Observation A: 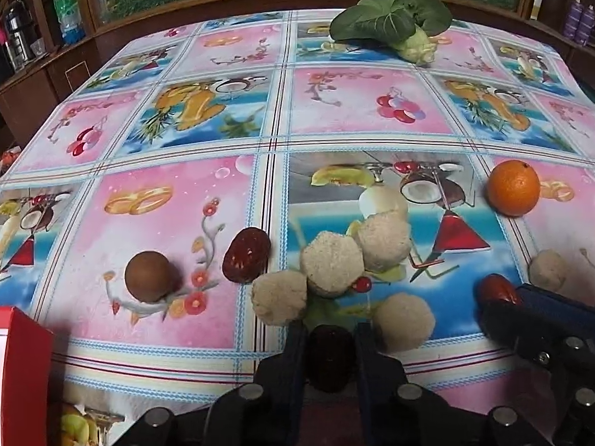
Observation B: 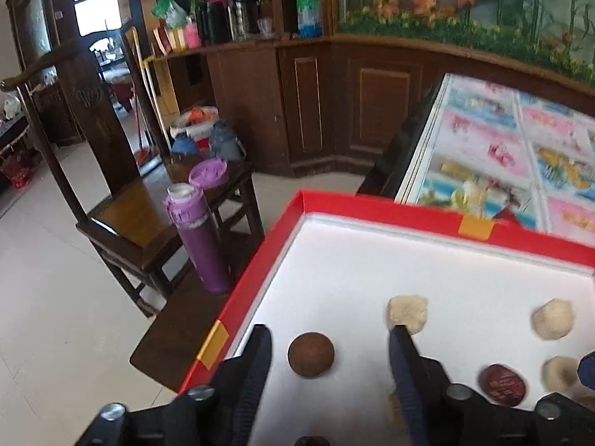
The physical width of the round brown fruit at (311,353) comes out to 24mm.
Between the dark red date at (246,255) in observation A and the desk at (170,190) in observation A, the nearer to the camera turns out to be the dark red date.
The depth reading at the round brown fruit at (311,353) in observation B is 152mm.
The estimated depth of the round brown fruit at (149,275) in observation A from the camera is 122mm.
